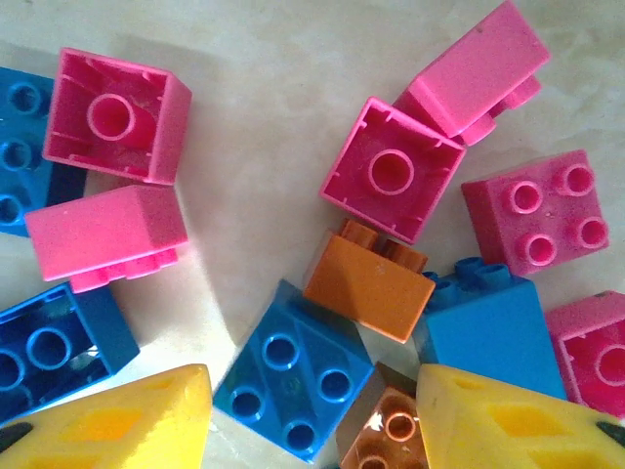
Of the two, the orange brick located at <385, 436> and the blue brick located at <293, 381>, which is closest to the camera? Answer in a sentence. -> The nearer to the camera, of the orange brick located at <385, 436> and the blue brick located at <293, 381>, is the blue brick.
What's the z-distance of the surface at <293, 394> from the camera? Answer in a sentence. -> The surface at <293, 394> appears at a camera distance of 9.7 centimeters.
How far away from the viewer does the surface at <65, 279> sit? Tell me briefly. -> The depth of the surface at <65, 279> is 13.4 centimeters.
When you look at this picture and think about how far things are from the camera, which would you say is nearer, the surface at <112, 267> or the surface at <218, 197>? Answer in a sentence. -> Of the surface at <112, 267> and the surface at <218, 197>, the one in front from the camera's view is the surface at <112, 267>.
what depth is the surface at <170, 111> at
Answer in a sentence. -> The surface at <170, 111> has a depth from the camera of 11.1 centimeters.
